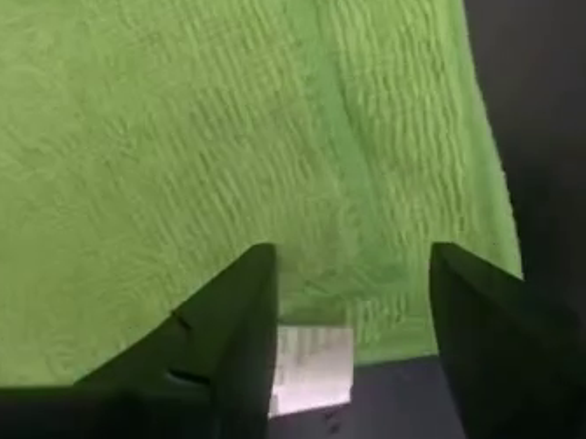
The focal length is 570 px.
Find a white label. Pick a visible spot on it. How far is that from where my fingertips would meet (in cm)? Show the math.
Where the fingertips would meet: at (351, 267), depth ≈ 10.9 cm
White label: at (310, 362), depth ≈ 12.0 cm
Ahead = object depth - fingertip depth = 12.0 - 10.9 = 1.1 cm
Right of the fingertips ≈ -0.7 cm
Down from the fingertips ≈ 2.2 cm
Total distance = √(ahead² + right² + down²) = √(1.1² + (-0.7)² + 2.2²) = 2.6 cm
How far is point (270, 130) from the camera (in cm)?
11.6
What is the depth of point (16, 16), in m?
0.110
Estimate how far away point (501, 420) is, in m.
0.076
